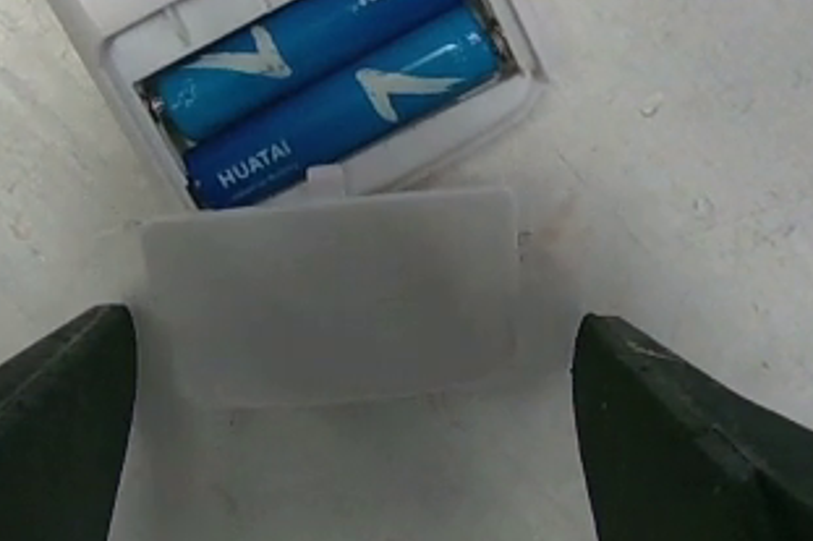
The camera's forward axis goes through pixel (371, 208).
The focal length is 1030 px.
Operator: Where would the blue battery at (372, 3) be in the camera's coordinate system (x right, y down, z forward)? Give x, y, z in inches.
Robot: (0.0, -1.0, 5.1)
